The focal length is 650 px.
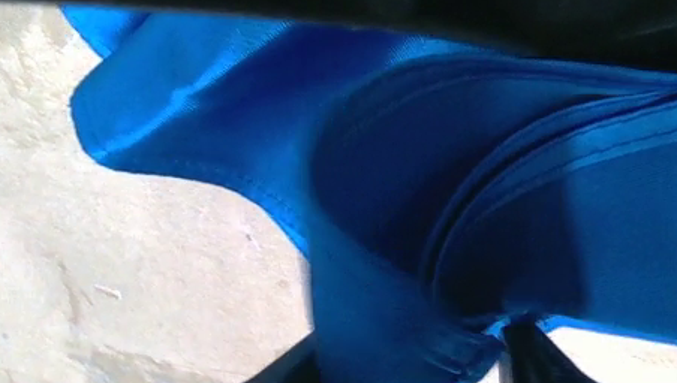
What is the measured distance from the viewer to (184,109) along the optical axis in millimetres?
132

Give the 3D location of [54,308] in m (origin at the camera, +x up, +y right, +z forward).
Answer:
(-0.044, -0.102, 0.257)

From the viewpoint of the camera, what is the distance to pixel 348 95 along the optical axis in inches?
5.17

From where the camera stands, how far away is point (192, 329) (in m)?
0.24

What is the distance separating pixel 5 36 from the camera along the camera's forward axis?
0.598ft

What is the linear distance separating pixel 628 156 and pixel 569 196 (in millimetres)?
14

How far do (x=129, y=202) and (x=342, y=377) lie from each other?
0.10 metres

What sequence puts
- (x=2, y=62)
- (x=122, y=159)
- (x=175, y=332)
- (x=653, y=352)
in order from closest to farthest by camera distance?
(x=122, y=159), (x=653, y=352), (x=2, y=62), (x=175, y=332)

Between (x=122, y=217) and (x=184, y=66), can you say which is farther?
(x=122, y=217)

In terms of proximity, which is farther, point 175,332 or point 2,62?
point 175,332

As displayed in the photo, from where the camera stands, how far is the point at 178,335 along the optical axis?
0.24 metres

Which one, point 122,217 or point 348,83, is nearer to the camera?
point 348,83

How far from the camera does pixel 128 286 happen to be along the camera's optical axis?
0.762 feet

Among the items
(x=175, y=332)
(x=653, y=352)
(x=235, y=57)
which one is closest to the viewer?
(x=235, y=57)

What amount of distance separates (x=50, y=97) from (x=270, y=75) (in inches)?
3.48

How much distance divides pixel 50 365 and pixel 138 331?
0.208 feet

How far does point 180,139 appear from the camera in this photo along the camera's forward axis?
14.1 cm

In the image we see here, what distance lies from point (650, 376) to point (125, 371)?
19.9cm

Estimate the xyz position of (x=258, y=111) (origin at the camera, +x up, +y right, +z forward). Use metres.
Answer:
(0.016, -0.016, 0.138)

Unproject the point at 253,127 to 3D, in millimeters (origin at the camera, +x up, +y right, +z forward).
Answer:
(13, -17, 142)

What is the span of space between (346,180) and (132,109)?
0.143 feet

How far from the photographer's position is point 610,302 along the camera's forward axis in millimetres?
129

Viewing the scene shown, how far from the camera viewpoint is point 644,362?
170 millimetres
